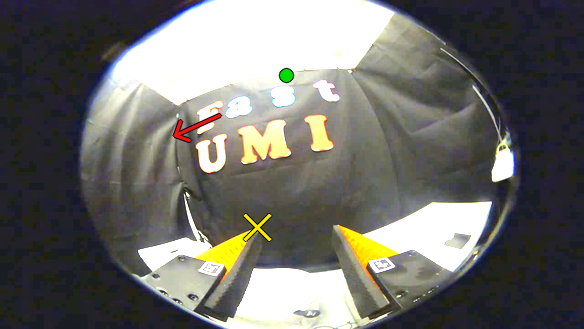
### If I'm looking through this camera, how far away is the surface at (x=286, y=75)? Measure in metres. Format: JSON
{"value_m": 1.162}

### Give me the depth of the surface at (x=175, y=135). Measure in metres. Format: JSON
{"value_m": 1.052}

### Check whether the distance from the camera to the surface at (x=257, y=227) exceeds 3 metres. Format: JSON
{"value": false}

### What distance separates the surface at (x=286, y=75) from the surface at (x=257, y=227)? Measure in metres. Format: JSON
{"value_m": 1.561}

